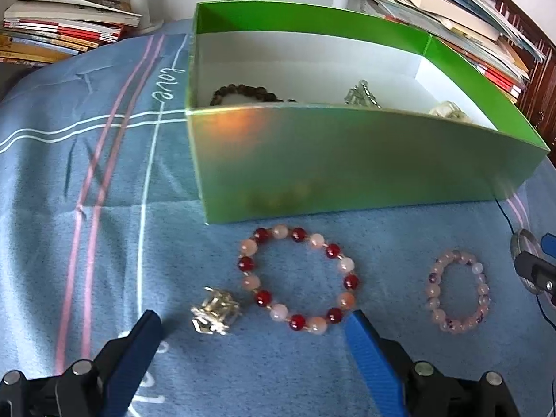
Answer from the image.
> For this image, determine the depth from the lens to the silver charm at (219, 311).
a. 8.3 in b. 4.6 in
b
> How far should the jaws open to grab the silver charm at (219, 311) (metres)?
0.016 m
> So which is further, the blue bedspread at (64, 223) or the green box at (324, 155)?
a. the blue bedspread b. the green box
a
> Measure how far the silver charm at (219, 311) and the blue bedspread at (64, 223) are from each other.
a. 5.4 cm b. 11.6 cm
b
